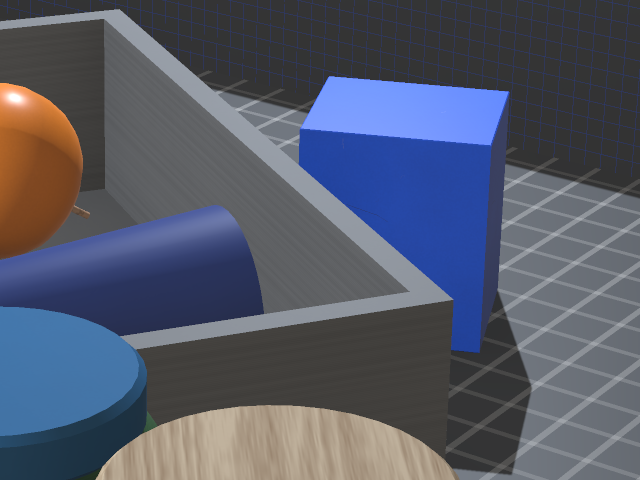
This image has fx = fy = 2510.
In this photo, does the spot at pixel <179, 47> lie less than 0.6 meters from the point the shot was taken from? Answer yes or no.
no
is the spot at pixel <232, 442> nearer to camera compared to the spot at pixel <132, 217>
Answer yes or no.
yes
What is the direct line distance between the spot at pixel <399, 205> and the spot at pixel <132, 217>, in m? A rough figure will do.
0.15
